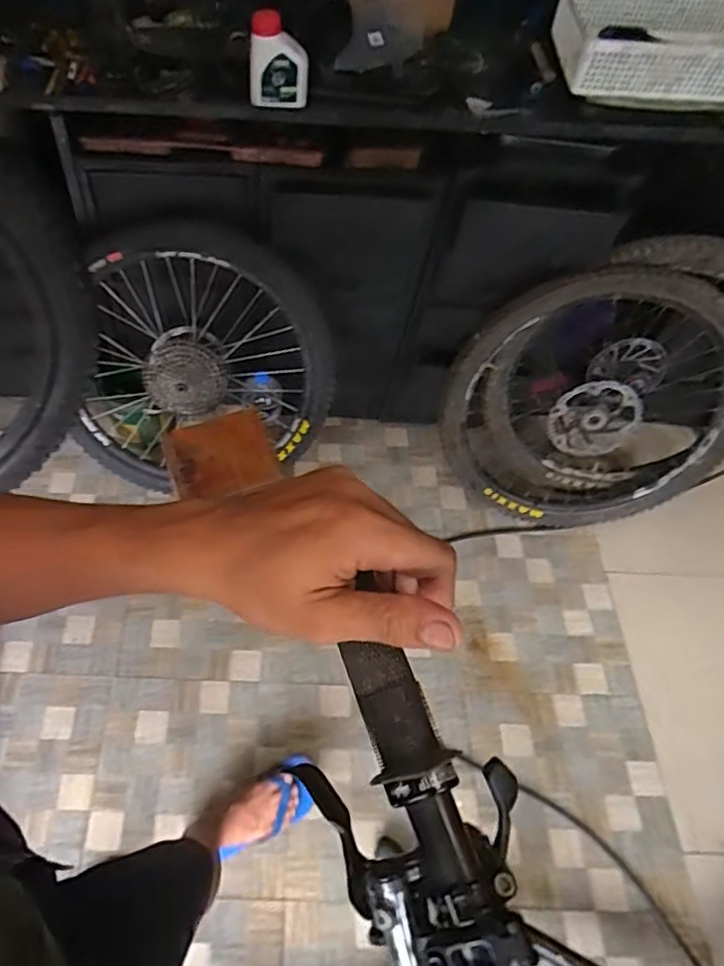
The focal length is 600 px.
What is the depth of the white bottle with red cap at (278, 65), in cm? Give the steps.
Opposite edges: (276, 9), (276, 109)
Real size ≈ 17.1 cm
Size in the image = 109 - 9 = 100 px
Depth = focal length · real size / size in the image = 600 · 17.1 / 100 = 102.6 cm
